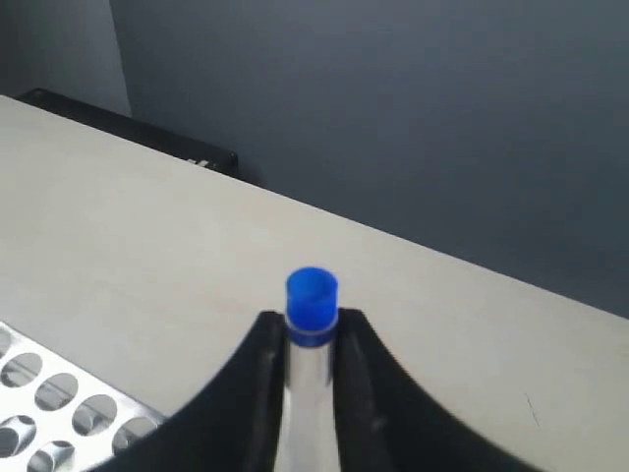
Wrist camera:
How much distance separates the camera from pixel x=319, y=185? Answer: about 89.8cm
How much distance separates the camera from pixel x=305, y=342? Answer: about 10.6cm
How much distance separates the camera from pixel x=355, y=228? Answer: about 51.0cm
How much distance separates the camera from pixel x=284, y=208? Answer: about 52.8cm
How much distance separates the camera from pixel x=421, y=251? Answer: about 48.6cm
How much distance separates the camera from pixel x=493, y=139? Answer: about 67.4cm
